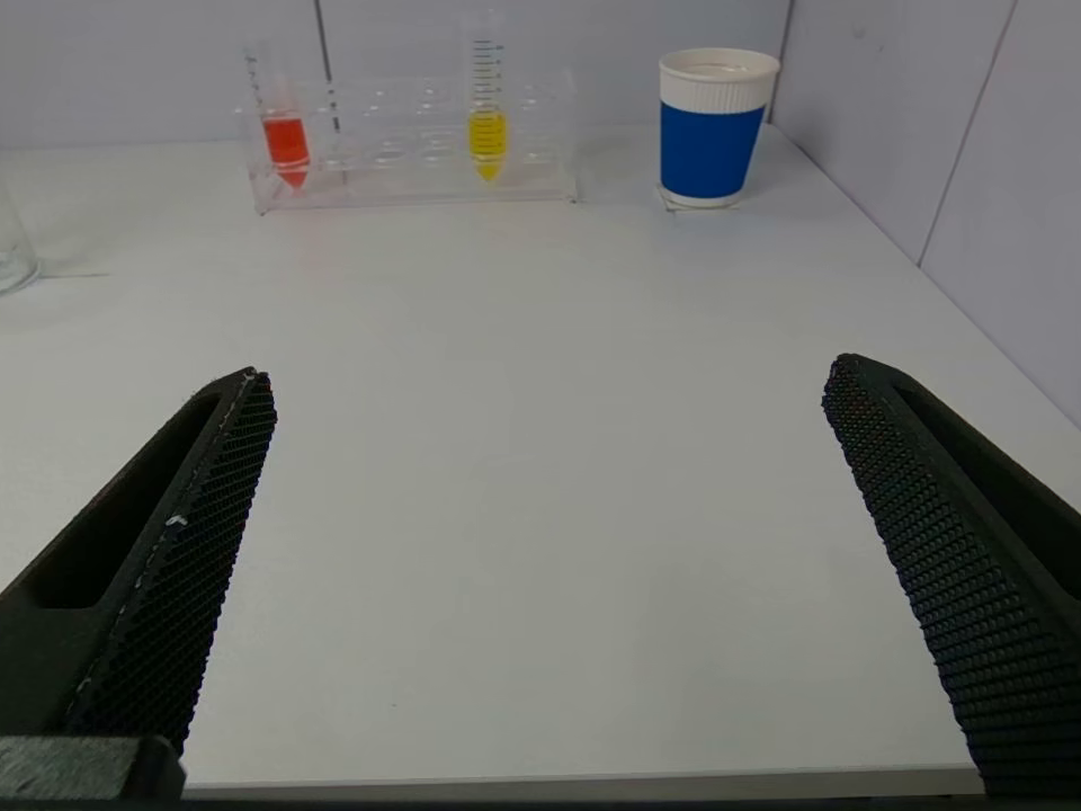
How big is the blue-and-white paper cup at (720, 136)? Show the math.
Actual span: about 10.6 cm
Edges: (720, 48), (720, 205)
Apparent span = 205 - 48 = 157 px
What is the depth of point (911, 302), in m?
0.412
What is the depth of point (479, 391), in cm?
35.8
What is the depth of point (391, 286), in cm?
44.4
